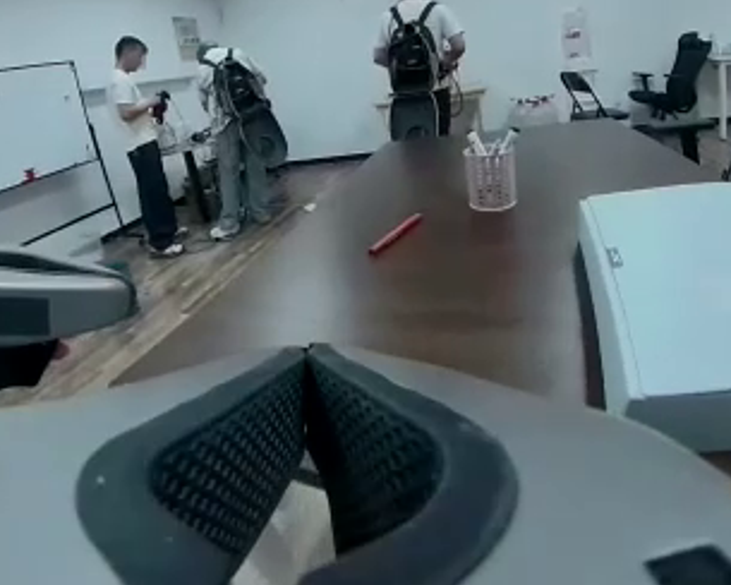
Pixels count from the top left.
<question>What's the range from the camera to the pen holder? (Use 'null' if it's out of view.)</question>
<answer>around 0.589 meters</answer>
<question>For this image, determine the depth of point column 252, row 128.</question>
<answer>around 2.466 meters</answer>
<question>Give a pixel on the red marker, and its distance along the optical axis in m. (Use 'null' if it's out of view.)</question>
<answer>column 394, row 238, 0.578 meters</answer>
